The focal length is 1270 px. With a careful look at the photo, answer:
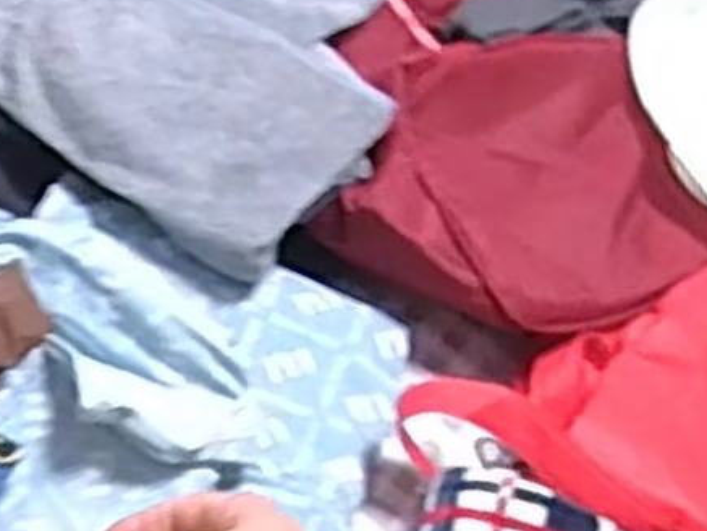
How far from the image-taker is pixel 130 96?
0.79 m

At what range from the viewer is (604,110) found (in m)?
0.93

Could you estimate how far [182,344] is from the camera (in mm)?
731

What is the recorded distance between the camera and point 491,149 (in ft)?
2.92

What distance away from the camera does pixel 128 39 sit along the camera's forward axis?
0.79 m

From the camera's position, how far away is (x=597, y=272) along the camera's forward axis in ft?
2.83

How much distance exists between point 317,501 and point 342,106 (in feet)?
0.78

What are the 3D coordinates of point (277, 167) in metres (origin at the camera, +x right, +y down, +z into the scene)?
(-0.048, -0.059, 0.780)

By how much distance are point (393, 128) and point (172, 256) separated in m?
0.16

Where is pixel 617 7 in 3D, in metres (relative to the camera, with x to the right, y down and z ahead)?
(0.185, -0.187, 0.991)

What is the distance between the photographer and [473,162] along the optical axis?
2.854 feet

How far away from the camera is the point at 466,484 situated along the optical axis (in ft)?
2.43

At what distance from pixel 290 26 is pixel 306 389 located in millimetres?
227

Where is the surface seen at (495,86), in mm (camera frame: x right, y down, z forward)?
(89, -118, 885)

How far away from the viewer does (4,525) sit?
723 mm
